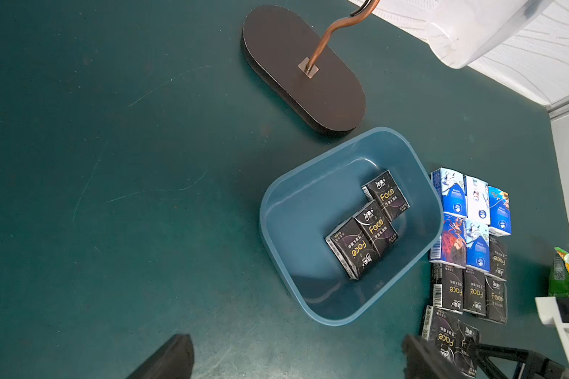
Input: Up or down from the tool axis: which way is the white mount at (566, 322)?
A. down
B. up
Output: A. down
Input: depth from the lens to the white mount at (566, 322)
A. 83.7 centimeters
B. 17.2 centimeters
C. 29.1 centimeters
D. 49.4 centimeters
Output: C. 29.1 centimeters
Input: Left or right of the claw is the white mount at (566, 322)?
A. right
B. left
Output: A. right
